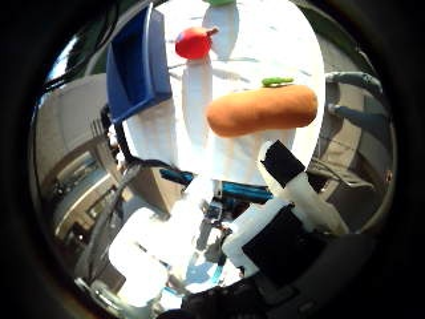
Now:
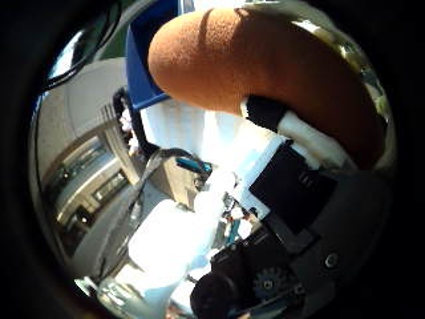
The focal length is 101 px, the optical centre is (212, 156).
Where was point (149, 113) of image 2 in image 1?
[129, 125]
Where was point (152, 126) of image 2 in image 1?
[133, 139]
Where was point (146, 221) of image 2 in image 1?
[123, 229]
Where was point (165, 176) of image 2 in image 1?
[156, 189]
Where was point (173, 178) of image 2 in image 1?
[164, 192]
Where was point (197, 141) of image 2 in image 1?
[173, 152]
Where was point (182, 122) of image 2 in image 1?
[158, 133]
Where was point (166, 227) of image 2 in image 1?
[140, 236]
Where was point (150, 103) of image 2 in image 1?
[124, 116]
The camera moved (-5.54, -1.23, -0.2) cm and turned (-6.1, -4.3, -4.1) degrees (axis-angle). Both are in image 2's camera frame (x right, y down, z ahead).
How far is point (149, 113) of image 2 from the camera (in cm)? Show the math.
Match in image 1: (129, 125)
Lens distortion: too large to triangulate
Depth by eye ≈ 36.5 cm
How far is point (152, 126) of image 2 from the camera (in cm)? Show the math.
Match in image 1: (133, 139)
Lens distortion: too large to triangulate
Depth by eye ≈ 40.0 cm
